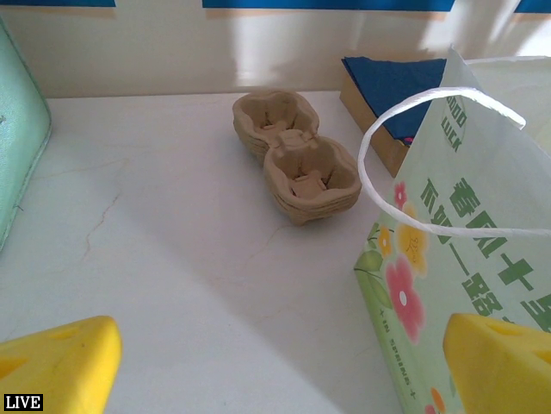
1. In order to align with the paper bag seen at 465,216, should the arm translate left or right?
Easy: right.
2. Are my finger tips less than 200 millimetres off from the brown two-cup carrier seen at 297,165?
No.
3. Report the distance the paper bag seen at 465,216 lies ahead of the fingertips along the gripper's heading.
That'd be 96 millimetres.
